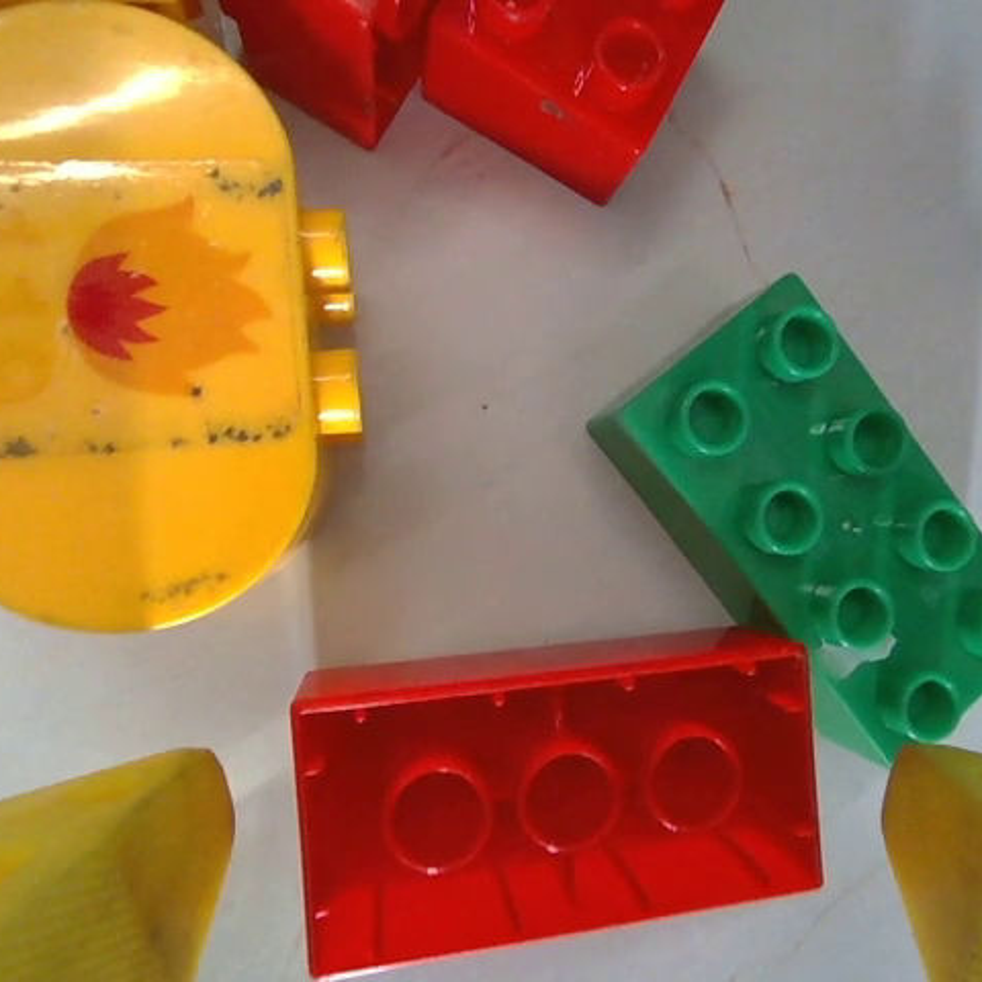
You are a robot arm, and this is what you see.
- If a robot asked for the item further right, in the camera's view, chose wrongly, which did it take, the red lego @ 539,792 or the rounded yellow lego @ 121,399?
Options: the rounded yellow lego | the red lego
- the rounded yellow lego
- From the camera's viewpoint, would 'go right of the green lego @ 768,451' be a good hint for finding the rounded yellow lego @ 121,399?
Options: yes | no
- no
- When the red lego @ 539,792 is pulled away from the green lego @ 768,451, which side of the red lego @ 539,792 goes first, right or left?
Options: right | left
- left
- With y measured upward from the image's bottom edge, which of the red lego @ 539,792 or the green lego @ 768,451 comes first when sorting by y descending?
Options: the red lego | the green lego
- the green lego
